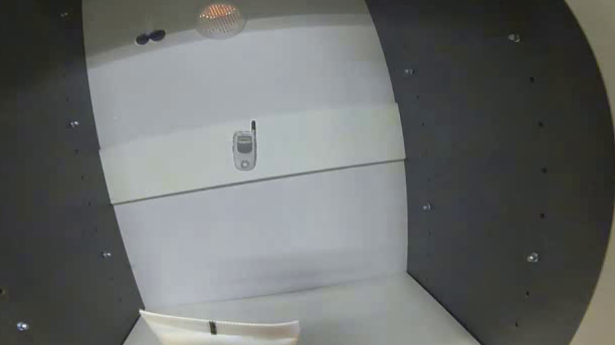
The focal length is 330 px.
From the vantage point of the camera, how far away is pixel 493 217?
0.749 ft

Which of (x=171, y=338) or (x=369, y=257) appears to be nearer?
(x=171, y=338)

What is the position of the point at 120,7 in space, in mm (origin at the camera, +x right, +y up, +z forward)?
(-213, 258, 321)

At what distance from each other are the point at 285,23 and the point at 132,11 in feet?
0.621

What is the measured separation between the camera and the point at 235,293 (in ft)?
1.227

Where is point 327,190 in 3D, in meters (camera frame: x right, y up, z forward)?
(0.023, -0.022, 0.377)

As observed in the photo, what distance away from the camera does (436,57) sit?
265 mm

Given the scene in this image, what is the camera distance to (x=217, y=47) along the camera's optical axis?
1.135 feet

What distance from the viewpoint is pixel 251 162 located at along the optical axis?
36.2 centimetres

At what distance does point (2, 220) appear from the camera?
154 millimetres

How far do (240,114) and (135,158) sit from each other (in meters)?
0.135

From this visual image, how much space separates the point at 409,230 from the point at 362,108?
17.4cm

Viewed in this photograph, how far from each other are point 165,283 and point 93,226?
0.131 meters

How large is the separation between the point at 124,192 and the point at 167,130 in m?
0.099

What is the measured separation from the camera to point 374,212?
0.388m

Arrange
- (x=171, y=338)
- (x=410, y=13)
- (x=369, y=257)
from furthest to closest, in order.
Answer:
(x=369, y=257) → (x=410, y=13) → (x=171, y=338)

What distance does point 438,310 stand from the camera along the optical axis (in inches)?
12.00

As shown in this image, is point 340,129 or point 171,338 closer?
point 171,338

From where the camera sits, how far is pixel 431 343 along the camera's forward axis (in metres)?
0.250

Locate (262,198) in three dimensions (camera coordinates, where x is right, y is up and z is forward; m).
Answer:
(-0.050, -0.033, 0.368)

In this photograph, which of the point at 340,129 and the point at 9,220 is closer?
the point at 9,220

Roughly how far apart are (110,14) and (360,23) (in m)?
0.307

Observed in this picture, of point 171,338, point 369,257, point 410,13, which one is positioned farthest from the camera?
point 369,257
